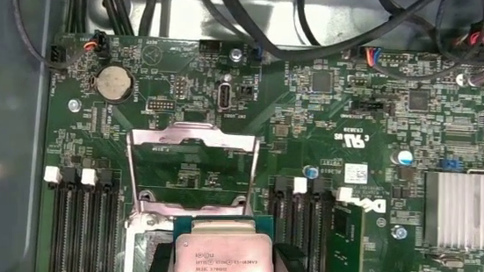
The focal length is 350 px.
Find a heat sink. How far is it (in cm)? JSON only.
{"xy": [456, 209], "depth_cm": 19.1}
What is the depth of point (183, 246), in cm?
15.5
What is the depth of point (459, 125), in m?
0.205
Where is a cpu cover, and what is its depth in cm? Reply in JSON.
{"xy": [192, 131], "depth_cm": 20.3}
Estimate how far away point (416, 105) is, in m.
0.205
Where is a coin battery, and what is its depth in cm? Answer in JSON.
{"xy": [111, 83], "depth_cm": 20.3}
